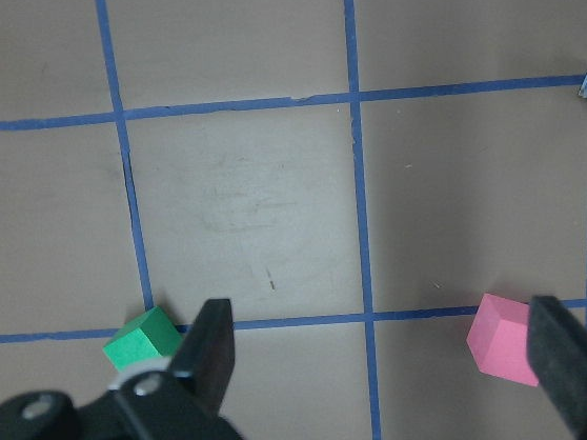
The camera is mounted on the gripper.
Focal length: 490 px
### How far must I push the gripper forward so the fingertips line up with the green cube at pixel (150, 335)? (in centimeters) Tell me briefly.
It's 30.6 cm.

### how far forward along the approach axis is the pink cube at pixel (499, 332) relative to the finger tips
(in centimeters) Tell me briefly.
About 28.5 cm along the axis.

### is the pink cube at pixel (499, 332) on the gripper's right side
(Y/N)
Y.

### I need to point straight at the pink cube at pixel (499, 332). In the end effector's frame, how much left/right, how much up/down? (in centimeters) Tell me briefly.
It's 12.9 cm right and 16.2 cm down.

